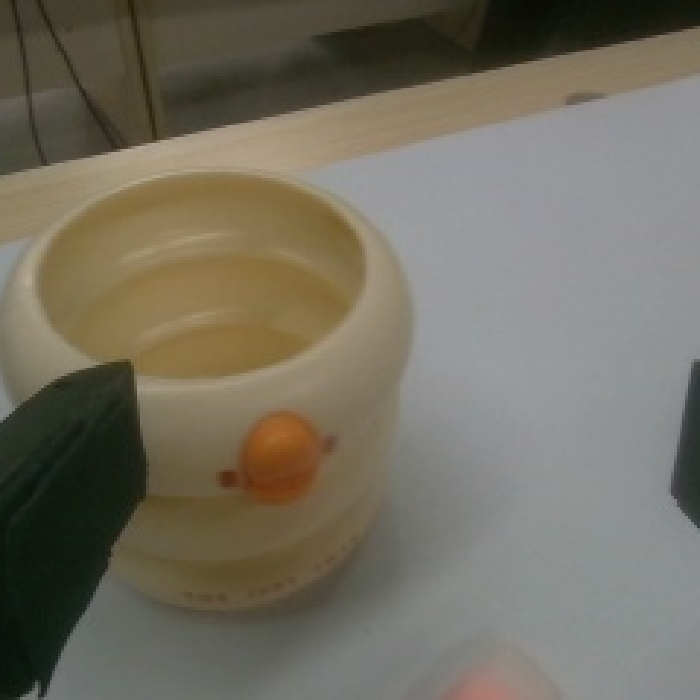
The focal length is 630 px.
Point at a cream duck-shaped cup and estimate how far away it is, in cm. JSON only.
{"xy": [217, 278], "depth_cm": 19.6}
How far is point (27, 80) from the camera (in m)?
1.24
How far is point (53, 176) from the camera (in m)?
0.38
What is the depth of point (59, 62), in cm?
123.5
